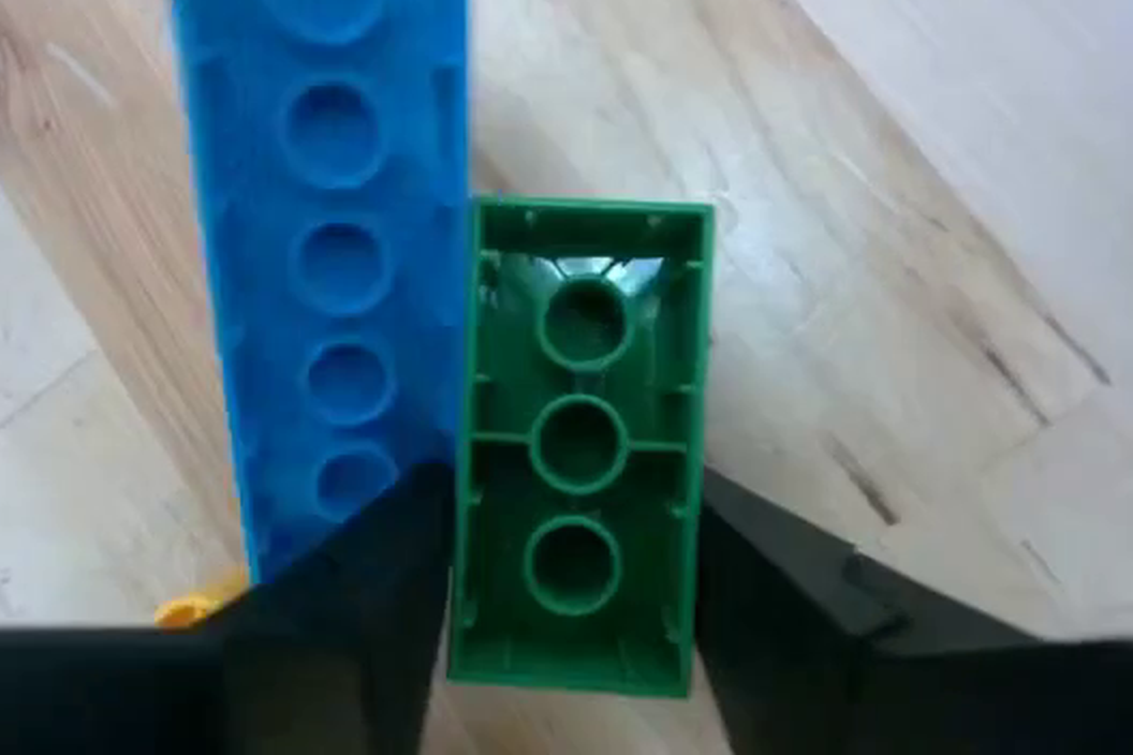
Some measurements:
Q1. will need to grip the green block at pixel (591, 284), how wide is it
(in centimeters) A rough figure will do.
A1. 3 cm

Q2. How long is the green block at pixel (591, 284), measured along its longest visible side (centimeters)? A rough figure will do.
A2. 6 cm

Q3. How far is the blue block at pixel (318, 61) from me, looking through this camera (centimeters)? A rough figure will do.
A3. 8 cm

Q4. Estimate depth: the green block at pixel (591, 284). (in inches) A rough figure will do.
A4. 3 in

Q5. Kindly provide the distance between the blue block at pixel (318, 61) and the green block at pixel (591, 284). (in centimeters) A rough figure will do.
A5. 4 cm

